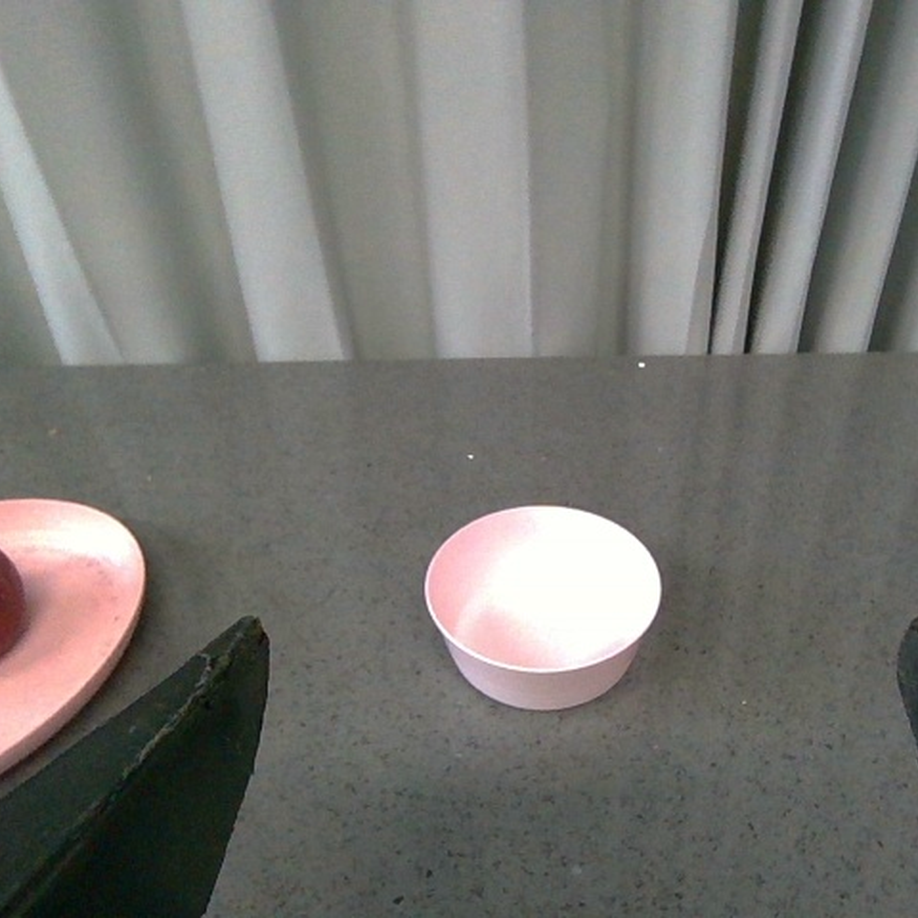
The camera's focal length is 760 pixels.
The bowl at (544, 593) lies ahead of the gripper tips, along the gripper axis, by 11 inches.
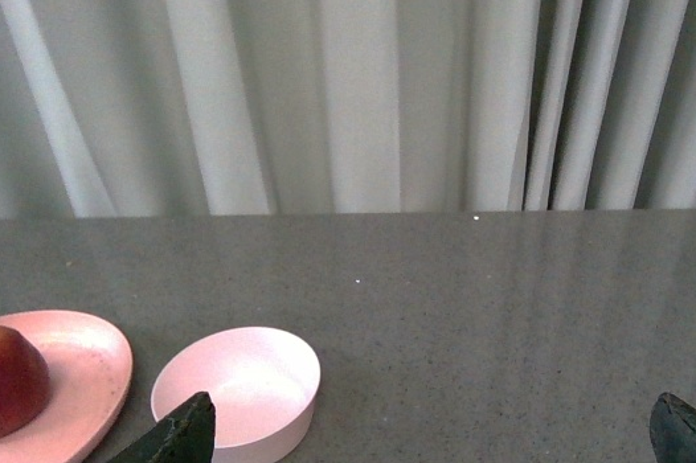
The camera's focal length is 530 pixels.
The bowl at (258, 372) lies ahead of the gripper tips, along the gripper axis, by 11 inches.
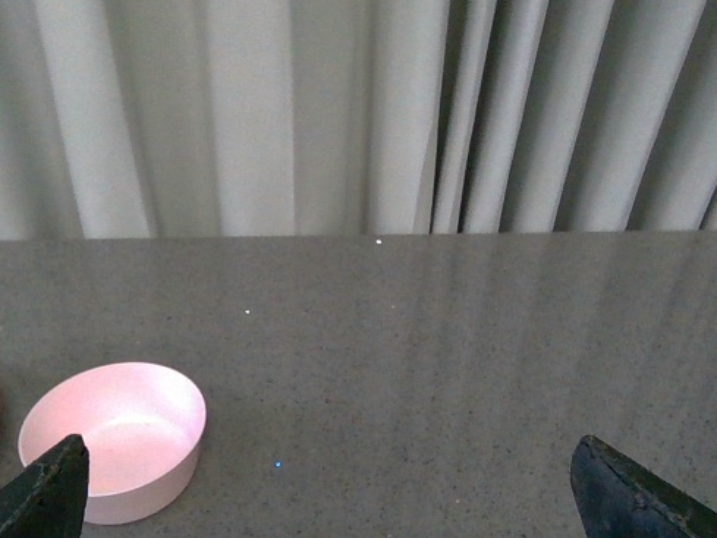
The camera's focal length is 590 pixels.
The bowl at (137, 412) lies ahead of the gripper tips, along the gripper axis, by 11 inches.
